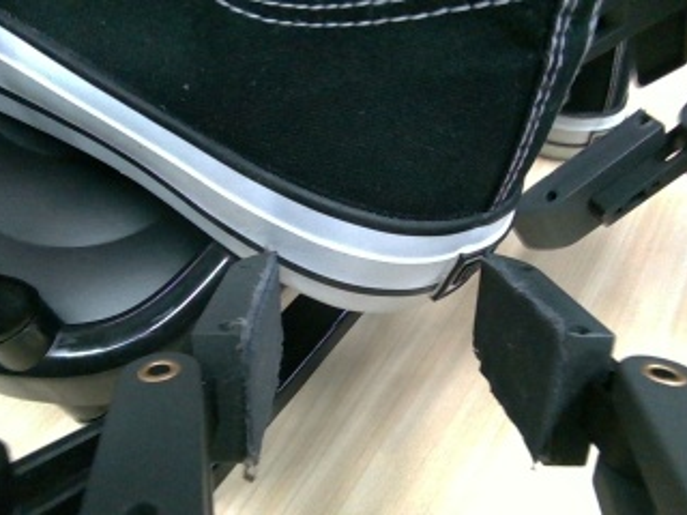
[request] What's the camera's distance to the spot at (597,192)? Roughly is fine.
[reply] 0.12 m
[request] For the spot at (572,237) and the spot at (267,149), whose distance to the camera is larger?
[reply] The spot at (572,237)
[request] What's the distance from my viewpoint to the spot at (67,226)? Roughly is fine.
[reply] 0.12 m
[request] distance from camera to the spot at (235,217)? Roughly is fine.
[reply] 0.11 m
[request] From the camera, how far is the spot at (318,237)? Roughly is fine.
[reply] 0.10 m
